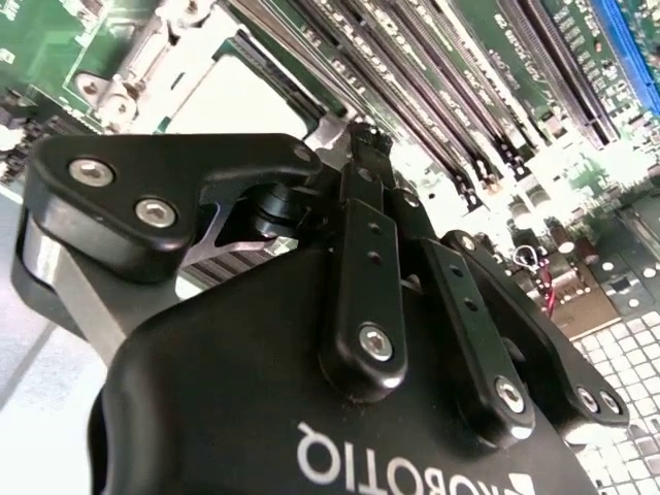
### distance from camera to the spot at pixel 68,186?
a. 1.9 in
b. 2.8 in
b

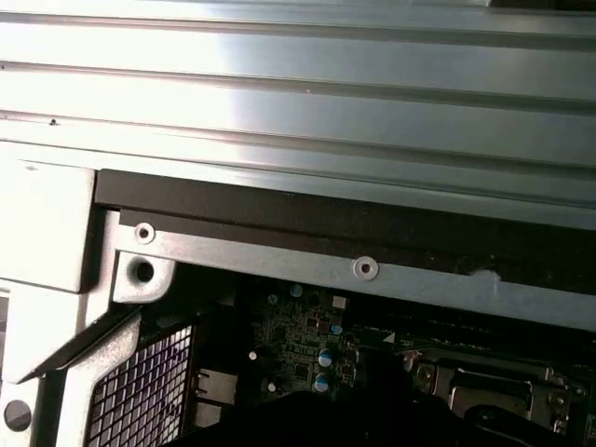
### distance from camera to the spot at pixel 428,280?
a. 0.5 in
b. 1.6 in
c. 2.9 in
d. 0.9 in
c

